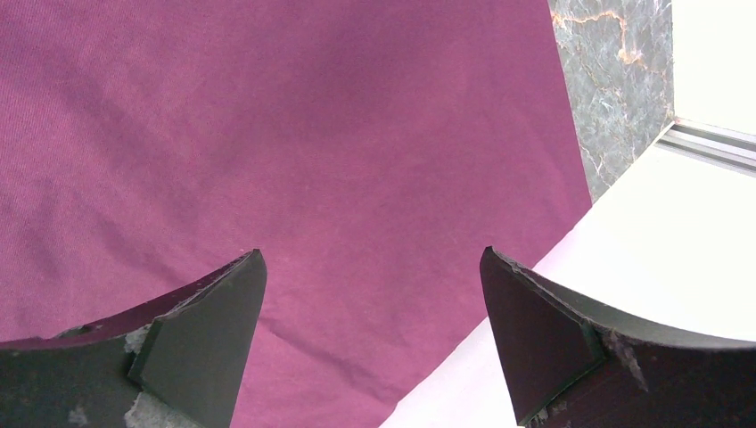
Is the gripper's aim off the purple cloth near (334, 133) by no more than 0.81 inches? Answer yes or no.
No
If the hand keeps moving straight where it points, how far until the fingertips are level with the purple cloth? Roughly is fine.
4 inches
